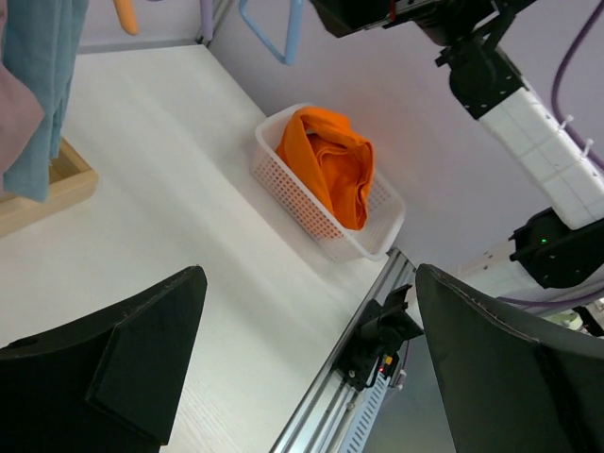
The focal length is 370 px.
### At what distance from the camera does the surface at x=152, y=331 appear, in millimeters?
102 mm

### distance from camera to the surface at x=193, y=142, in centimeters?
71.9 cm

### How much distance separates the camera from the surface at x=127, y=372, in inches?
3.5 in

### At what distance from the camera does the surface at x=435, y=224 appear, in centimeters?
87.8 cm

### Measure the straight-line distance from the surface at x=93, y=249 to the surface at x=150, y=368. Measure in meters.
0.473 m

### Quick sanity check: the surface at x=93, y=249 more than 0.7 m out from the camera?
no

